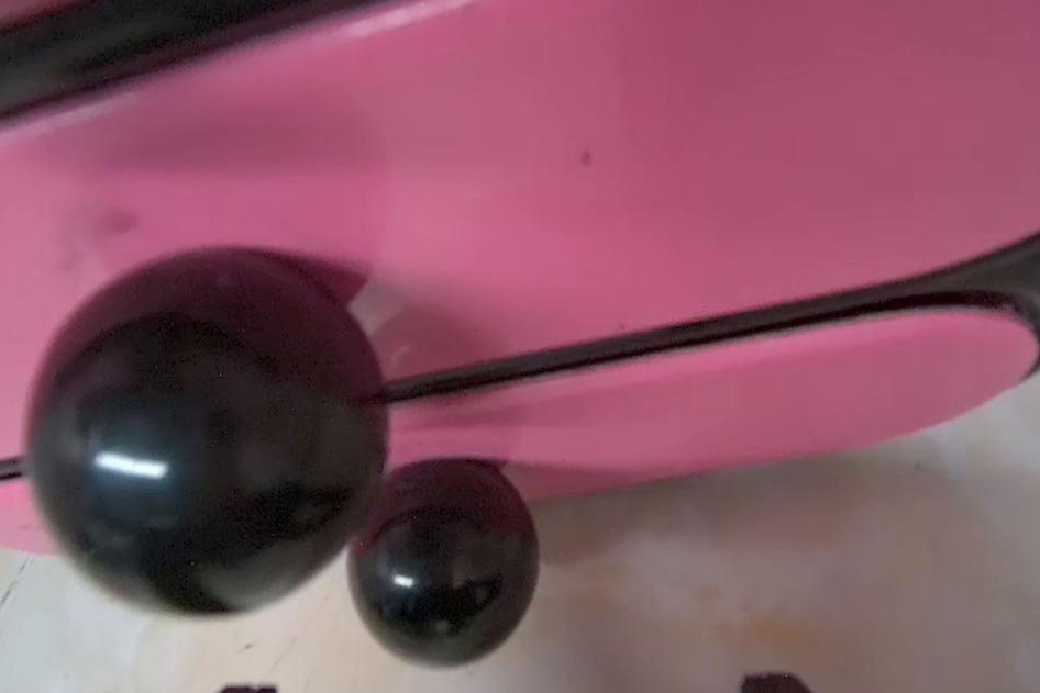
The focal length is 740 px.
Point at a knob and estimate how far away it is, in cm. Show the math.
Location: (209, 418)
Edges: (82, 308), (332, 558)
Span in pixels = sqrt((332 - 82)^2 + (558 - 308)^2) = 354 px
Physical span ≈ 3.0 cm
Distance = focal length * physical span / span in pixels = 740 * 3.0 / 354 = 6.3 cm
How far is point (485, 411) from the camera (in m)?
0.102
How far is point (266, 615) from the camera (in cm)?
16.1
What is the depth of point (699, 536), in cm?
14.3
